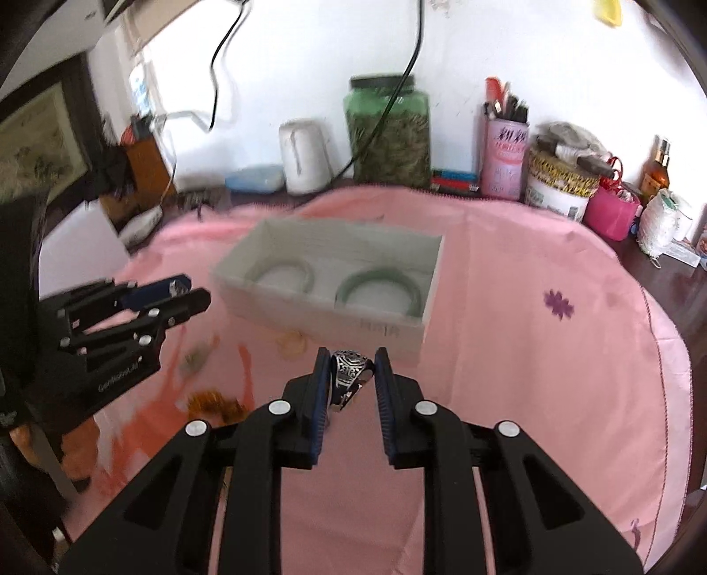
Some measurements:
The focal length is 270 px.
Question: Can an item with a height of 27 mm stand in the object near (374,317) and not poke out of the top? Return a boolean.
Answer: true

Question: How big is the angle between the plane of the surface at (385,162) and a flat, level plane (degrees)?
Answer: about 88°

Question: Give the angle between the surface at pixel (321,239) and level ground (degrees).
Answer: about 85°

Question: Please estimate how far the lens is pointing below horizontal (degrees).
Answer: about 46°

